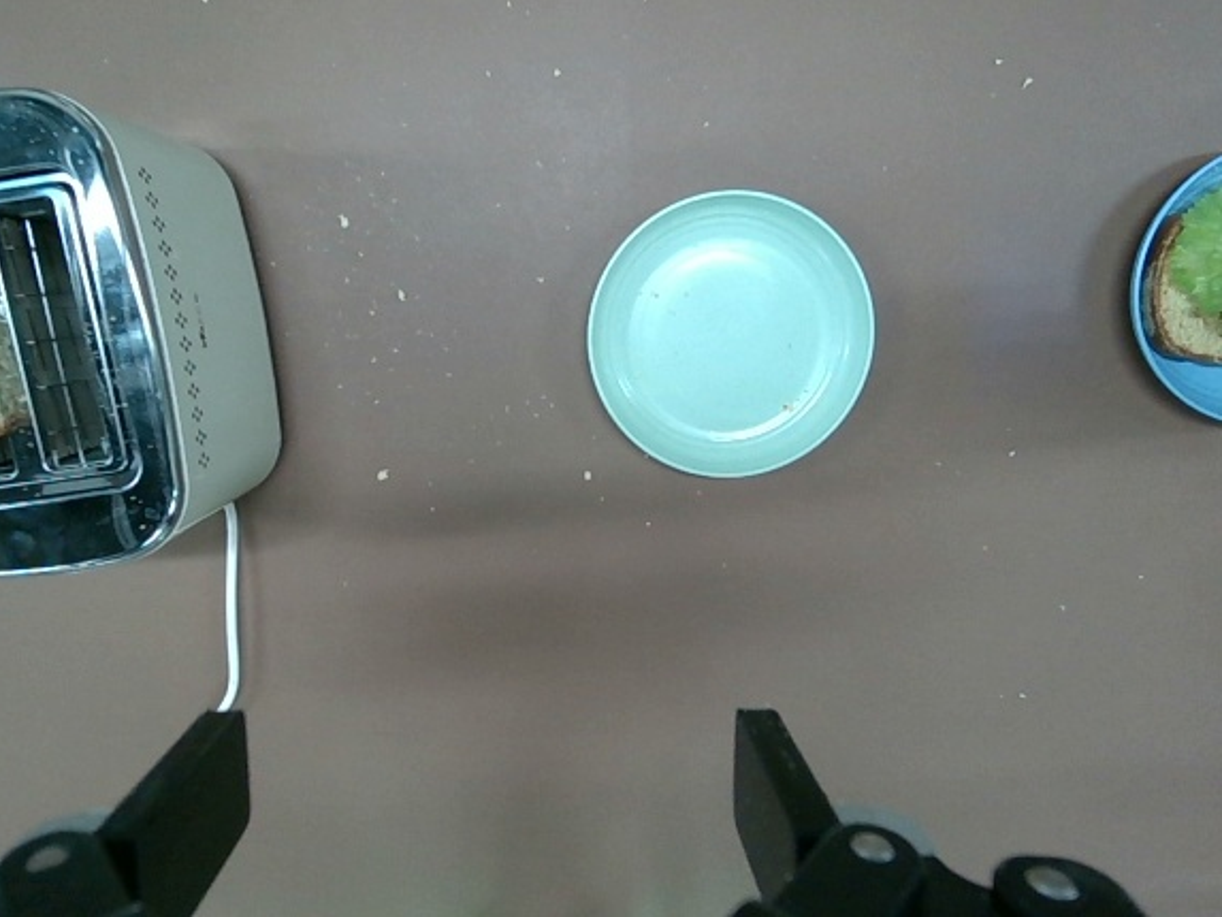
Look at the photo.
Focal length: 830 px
width of the blue plate at pixel [732, 325] in scene = 0.197 meters
distant one of the toaster at pixel [101, 229], the blue plate at pixel [732, 325] = the blue plate
